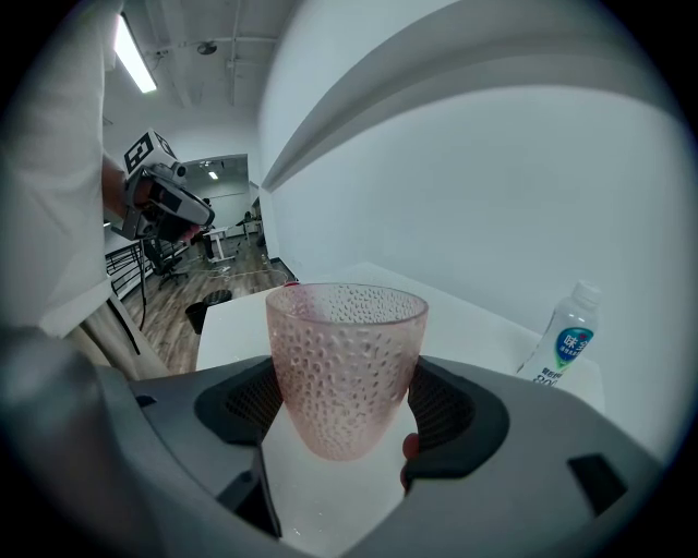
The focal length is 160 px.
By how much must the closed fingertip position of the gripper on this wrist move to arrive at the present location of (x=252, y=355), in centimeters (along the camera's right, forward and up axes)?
(-16.6, 15.9, -9.3)

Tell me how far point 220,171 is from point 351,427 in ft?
19.399

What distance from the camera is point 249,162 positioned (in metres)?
2.340

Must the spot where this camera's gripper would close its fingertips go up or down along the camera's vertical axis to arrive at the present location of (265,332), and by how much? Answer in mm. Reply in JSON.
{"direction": "down", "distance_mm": 67}

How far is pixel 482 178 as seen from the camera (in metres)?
0.298

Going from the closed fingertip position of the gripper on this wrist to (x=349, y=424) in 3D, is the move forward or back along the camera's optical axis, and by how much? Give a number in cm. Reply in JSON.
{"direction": "back", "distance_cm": 4.6}

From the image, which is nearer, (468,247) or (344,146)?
(468,247)

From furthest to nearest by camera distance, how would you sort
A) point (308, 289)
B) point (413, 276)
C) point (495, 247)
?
point (413, 276)
point (495, 247)
point (308, 289)

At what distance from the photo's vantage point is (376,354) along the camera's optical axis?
0.176ft

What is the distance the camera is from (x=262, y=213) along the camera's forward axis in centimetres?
283.1

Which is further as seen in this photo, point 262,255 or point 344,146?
point 262,255

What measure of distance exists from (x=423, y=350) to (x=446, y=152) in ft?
1.630

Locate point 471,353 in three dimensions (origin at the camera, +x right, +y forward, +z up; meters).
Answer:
(0.221, 0.237, -0.136)

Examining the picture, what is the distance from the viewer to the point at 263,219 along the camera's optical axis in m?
2.885

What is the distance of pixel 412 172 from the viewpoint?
45.9 centimetres

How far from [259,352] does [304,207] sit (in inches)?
52.05

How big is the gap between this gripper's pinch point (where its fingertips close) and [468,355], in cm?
26.8

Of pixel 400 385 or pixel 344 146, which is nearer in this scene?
pixel 400 385

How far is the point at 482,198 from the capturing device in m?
0.314

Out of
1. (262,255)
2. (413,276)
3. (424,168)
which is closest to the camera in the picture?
(424,168)

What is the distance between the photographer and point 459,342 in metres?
0.264

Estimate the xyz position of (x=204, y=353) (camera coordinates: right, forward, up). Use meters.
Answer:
(-0.286, 0.256, -0.155)

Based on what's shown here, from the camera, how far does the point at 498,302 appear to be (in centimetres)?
33.0

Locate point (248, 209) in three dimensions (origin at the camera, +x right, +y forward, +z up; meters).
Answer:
(-3.023, 4.478, 2.066)

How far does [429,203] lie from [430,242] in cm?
11.9

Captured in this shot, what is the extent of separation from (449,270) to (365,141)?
0.613 meters

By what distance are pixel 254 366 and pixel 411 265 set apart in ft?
1.859
